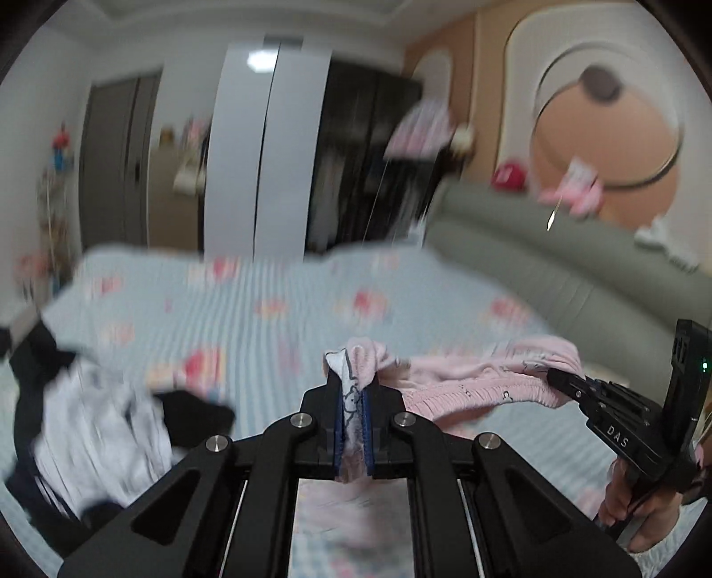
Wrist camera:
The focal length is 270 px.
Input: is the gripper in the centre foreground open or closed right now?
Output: Closed on pink fabric
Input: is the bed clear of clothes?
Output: No, there are clothes lying on it.
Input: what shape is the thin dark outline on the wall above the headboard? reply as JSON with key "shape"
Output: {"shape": "circle"}
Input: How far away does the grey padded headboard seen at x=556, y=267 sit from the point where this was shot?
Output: The depth at the grey padded headboard seen at x=556, y=267 is 754 mm.
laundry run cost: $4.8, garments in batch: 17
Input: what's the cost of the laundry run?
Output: The laundry run costs $4.8.
